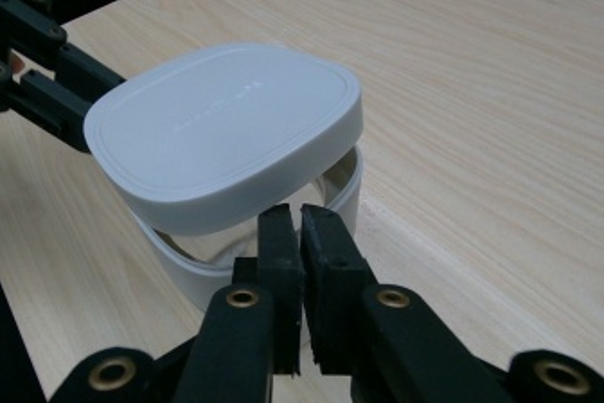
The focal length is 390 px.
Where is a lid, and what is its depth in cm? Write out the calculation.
Position in the image: (227, 126)
Edge pixels: (118, 184), (346, 70)
Apparent size = √((346 − 118)² + (184 − 70)²) = 255 px
Real size ≈ 6.5 cm
Distance = focal length × real size / apparent size = 390 × 6.5 / 255 = 9.9 cm
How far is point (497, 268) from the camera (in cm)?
20.8
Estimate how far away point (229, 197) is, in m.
0.084
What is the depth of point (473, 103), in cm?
28.1
